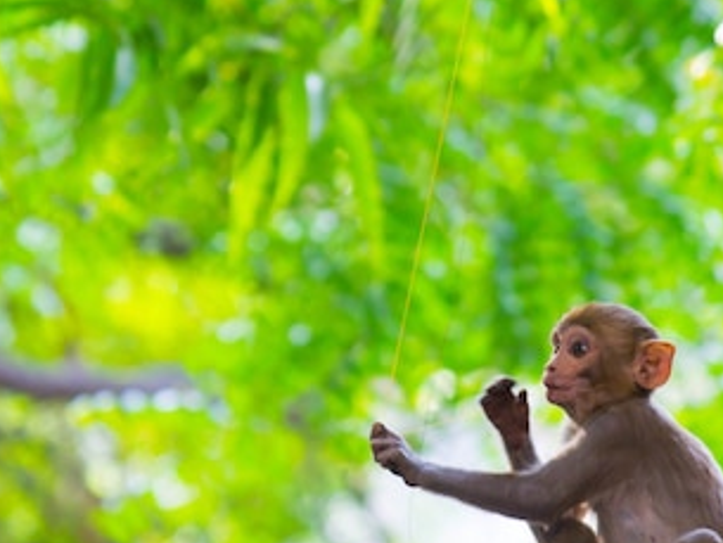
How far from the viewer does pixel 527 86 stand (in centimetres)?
2055

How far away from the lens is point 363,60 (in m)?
18.6

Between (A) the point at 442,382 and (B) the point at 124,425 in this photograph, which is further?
(B) the point at 124,425

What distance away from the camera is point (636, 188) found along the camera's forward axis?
20720 millimetres

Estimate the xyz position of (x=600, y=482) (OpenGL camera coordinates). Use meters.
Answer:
(0.51, -0.45, -9.54)

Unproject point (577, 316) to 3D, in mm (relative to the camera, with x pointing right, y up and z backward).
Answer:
(473, -99, -9890)

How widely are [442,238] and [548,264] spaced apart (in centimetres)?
85

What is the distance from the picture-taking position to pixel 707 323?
20172 millimetres

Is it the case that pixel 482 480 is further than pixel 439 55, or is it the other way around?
pixel 439 55

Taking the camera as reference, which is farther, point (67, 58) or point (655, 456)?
point (67, 58)

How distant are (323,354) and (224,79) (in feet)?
18.8

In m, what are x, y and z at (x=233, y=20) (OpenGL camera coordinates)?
(-0.47, 0.93, -16.75)

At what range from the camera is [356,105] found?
50.0 ft

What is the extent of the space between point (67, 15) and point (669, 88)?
799cm

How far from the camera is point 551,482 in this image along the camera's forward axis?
9362mm

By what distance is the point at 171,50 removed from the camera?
14.9 metres

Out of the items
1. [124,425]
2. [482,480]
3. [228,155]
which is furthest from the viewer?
[124,425]

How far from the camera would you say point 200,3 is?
16.8 metres

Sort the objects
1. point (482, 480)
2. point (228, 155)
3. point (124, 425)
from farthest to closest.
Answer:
point (124, 425) → point (228, 155) → point (482, 480)

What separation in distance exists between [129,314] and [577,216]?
490 inches

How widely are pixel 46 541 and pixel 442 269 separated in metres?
10.7

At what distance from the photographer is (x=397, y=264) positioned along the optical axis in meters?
19.5

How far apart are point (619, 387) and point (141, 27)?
15.4 feet
